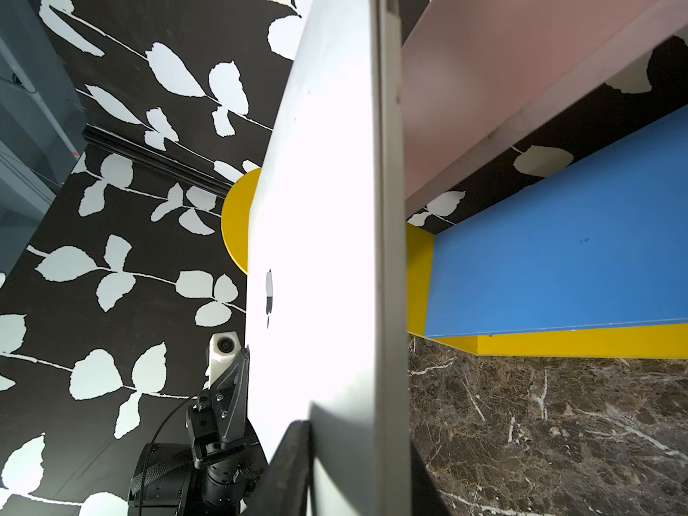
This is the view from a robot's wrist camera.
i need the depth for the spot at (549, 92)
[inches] 4.2 in
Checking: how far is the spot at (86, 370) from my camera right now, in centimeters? 63.1 cm
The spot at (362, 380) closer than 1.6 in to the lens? no
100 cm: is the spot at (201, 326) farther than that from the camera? no
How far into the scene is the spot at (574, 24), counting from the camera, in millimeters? 103 mm
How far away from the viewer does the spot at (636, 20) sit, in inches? 3.3 in
